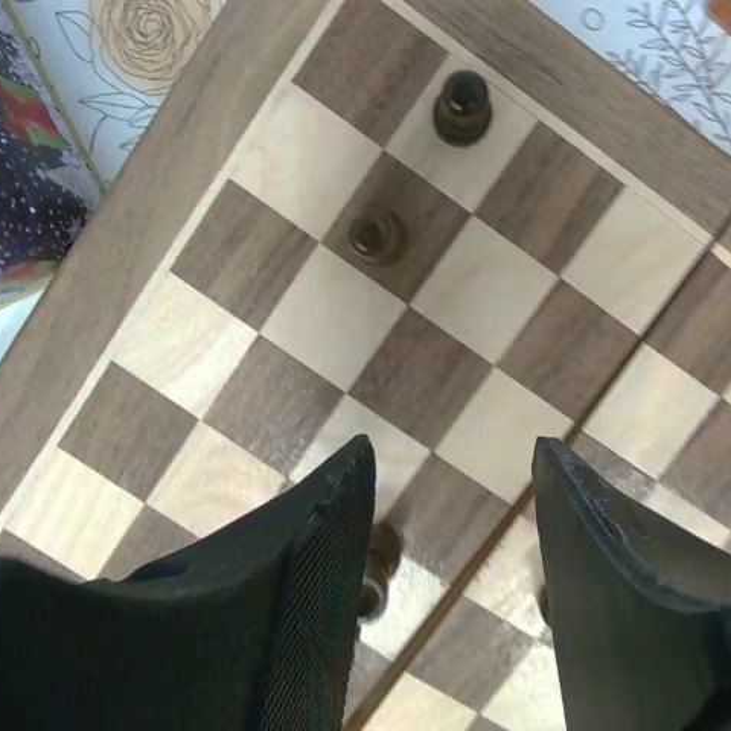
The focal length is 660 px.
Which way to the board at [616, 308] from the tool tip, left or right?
right
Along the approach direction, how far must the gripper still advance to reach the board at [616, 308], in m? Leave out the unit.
0.051
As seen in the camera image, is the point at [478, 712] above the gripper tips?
no
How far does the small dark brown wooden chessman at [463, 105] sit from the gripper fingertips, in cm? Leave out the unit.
8.1
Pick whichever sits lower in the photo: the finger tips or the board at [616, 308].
the finger tips
